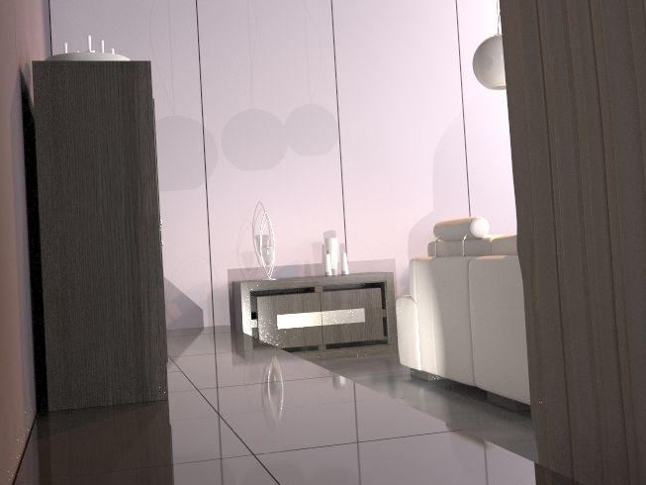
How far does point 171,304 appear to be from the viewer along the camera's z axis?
6.09 meters

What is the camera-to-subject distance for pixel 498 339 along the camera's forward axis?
378 centimetres

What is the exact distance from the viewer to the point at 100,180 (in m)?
2.73

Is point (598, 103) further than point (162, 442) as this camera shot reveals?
No

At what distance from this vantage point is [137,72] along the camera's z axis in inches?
109

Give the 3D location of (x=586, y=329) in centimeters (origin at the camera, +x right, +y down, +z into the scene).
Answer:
(55, 18, 183)

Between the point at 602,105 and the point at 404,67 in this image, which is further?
the point at 404,67

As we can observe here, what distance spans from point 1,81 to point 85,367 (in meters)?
1.02

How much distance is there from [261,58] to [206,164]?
2.87 ft

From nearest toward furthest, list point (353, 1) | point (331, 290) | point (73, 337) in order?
1. point (73, 337)
2. point (331, 290)
3. point (353, 1)

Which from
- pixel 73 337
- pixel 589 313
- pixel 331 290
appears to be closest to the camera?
pixel 589 313

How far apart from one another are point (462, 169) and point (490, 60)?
83.1 inches

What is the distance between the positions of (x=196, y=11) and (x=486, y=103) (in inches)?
90.7

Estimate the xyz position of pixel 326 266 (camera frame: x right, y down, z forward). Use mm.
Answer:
(27, 168, 6103)

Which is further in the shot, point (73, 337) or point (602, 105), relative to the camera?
point (73, 337)

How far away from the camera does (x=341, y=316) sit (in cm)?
597

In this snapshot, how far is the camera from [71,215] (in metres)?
2.71

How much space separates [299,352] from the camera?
5.92 m

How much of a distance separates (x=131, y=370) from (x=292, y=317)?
315 centimetres

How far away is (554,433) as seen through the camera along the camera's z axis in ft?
6.38

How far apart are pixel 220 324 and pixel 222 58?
1.88m

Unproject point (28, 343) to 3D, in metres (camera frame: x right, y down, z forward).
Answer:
(-0.84, 0.29, 2.49)

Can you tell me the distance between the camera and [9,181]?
2121mm
